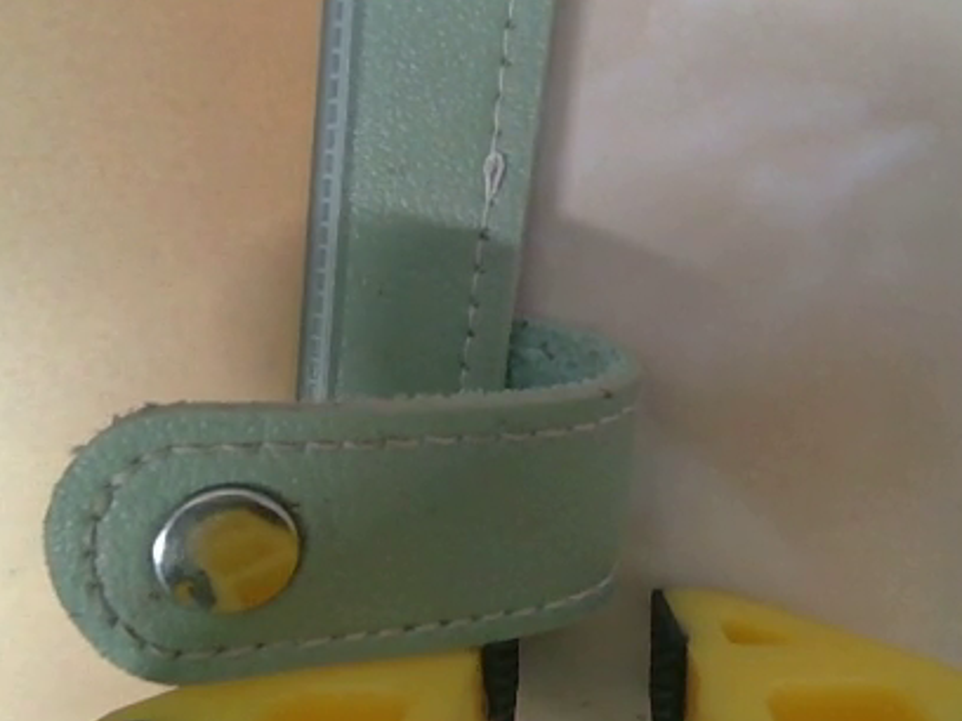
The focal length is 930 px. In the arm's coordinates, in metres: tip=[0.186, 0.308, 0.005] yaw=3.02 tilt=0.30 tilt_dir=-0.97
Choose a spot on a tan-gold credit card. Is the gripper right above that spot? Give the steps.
Tan-gold credit card: at (74, 71)
Going straight down, the gripper lands at: (586, 626)
Gap right in the picture ≈ -0.040 m
Gap up in the picture ≈ 0.056 m
Picture right, in the arm's axes = (cos(yaw), sin(yaw)) = (cos(3.02), sin(3.02)) = (-0.993, 0.121)
Picture up, in the arm's axes = (-sin(yaw), cos(yaw)) = (-0.121, -0.993)
Move = gap right · picture right + gap up · picture up = -0.040 · (-0.993, 0.121) + 0.056 · (-0.121, -0.993) = (0.033, -0.060) m
Target = tip + move = (0.186, 0.308) + (0.033, -0.060) = (0.219, 0.248) m
Distance to move = √(0.033² + (-0.060)²) = 0.068 m
Lined up (within 0.02 m)? 0.068 ≥ 0.02, so no
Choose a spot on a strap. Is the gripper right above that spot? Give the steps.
Strap: at (482, 500)
Going straight down, the gripper lands at: (586, 626)
Gap right in the picture ≈ -0.004 m
Gap up in the picture ≈ 0.024 m
Picture right, in the arm's axes = (cos(yaw), sin(yaw)) = (cos(3.02), sin(3.02)) = (-0.993, 0.121)
Picture up, in the arm's axes = (-sin(yaw), cos(yaw)) = (-0.121, -0.993)
Move = gap right · picture right + gap up · picture up = -0.004 · (-0.993, 0.121) + 0.024 · (-0.121, -0.993) = (0.001, -0.024) m
Target = tip + move = (0.186, 0.308) + (0.001, -0.024) = (0.187, 0.284) m
Distance to move = √(0.001² + (-0.024)²) = 0.024 m
Lined up (within 0.02 m)? 0.024 ≥ 0.02, so no
